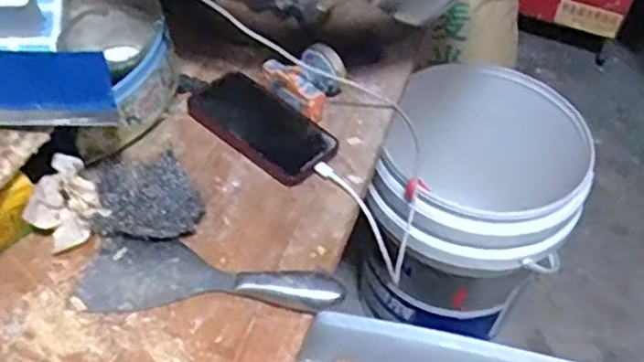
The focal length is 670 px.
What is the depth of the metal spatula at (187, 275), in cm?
55.7
